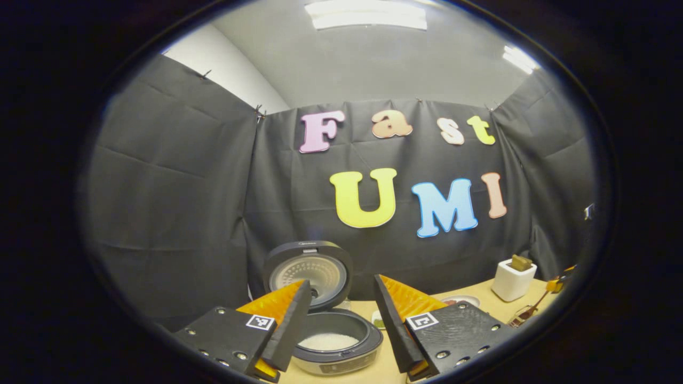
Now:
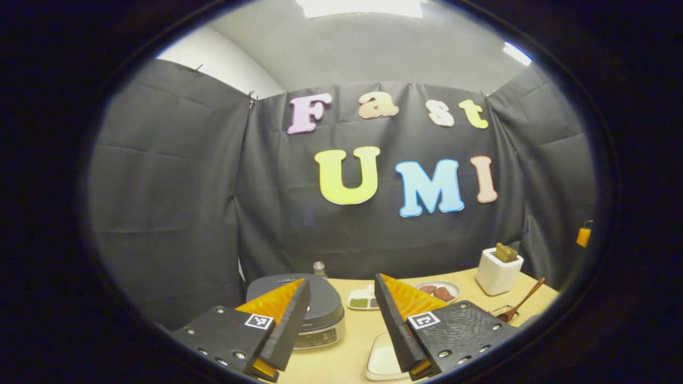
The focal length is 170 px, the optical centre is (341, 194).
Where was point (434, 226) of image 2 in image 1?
[450, 245]
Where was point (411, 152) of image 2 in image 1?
[426, 172]
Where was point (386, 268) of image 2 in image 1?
hidden
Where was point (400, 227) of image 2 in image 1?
[418, 247]
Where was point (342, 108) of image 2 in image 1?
[355, 126]
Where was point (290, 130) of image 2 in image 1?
[302, 149]
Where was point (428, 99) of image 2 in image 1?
[439, 117]
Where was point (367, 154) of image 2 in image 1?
[384, 176]
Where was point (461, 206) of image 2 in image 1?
[475, 223]
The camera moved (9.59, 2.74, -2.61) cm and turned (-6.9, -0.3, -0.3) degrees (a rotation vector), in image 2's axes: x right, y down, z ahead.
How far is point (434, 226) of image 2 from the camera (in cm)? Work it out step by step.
In image 1: (450, 245)
Lens distortion: too large to triangulate
Depth ≈ 79.9 cm
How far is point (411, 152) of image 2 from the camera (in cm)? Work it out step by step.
In image 1: (426, 172)
Lens distortion: too large to triangulate
Depth ≈ 87.8 cm
